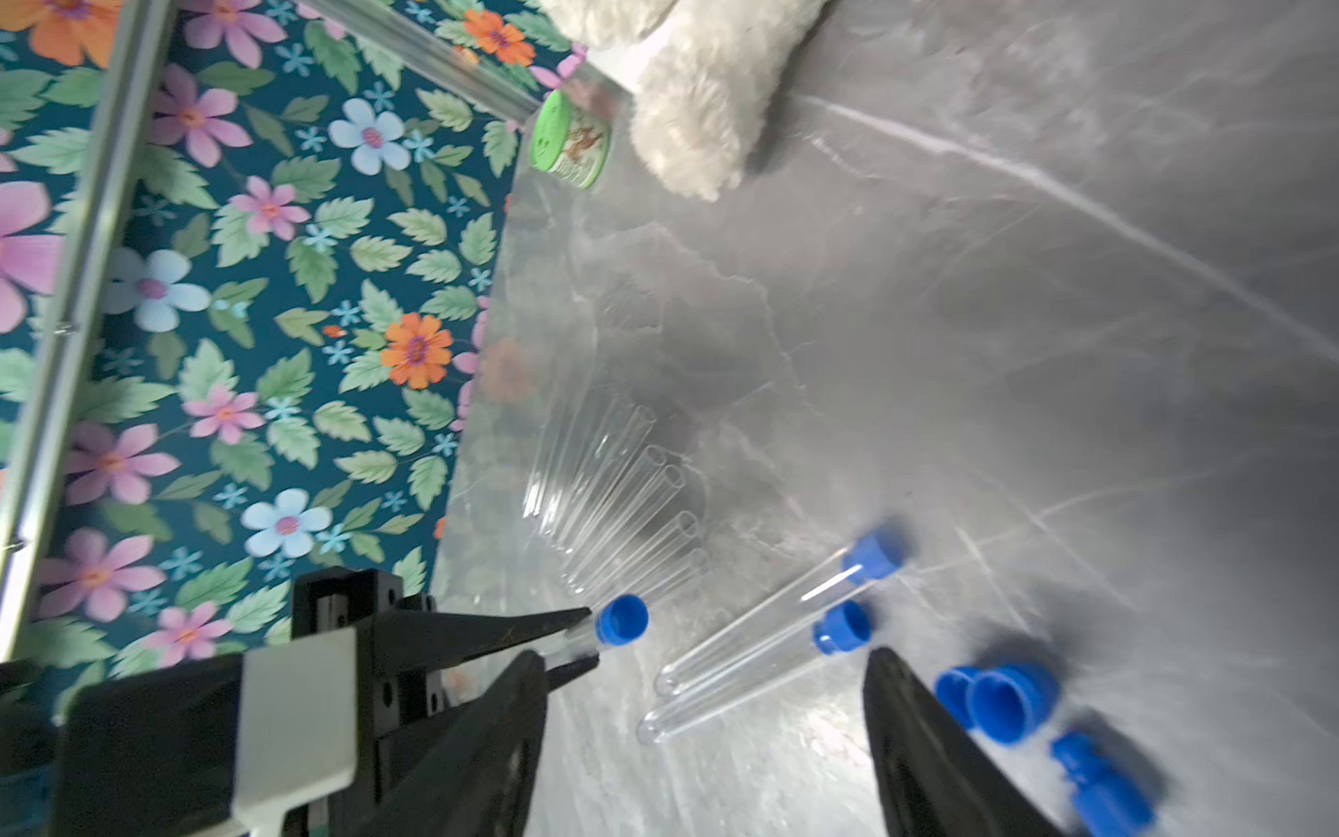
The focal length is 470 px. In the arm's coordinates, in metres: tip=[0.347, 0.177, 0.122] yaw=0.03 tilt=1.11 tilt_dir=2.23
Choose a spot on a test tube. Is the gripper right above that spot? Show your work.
Test tube: at (867, 562)
Where the gripper would land: (940, 642)
Gap right in the picture ≈ -0.015 m
Gap up in the picture ≈ 0.024 m
Picture right, in the arm's axes = (cos(yaw), sin(yaw)) = (cos(0.03), sin(0.03)) = (1.000, 0.030)
Picture up, in the arm's axes = (-sin(yaw), cos(yaw)) = (-0.030, 1.000)
Move = gap right × picture right + gap up × picture up = -0.015 × (1.000, 0.030) + 0.024 × (-0.030, 1.000) = (-0.016, 0.024) m
Goal = tip + move = (0.347, 0.177) + (-0.016, 0.024) = (0.331, 0.201) m
Distance to move = √((-0.016)² + 0.024²) = 0.029 m
Lined up (within 0.02 m)? 0.029 ≥ 0.02, so no
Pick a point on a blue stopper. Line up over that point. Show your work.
Blue stopper: at (844, 626)
Where the gripper would land: (940, 642)
Gap right in the picture ≈ -0.028 m
Gap up in the picture ≈ 0.004 m
Picture right, in the arm's axes = (cos(yaw), sin(yaw)) = (cos(0.03), sin(0.03)) = (1.000, 0.030)
Picture up, in the arm's axes = (-sin(yaw), cos(yaw)) = (-0.030, 1.000)
Move = gap right × picture right + gap up × picture up = -0.028 × (1.000, 0.030) + 0.004 × (-0.030, 1.000) = (-0.028, 0.003) m
Goal = tip + move = (0.347, 0.177) + (-0.028, 0.003) = (0.319, 0.180) m
Distance to move = √((-0.028)² + 0.003²) = 0.028 m
Lined up before moving (within 0.02 m)? 0.028 ≥ 0.02, so no
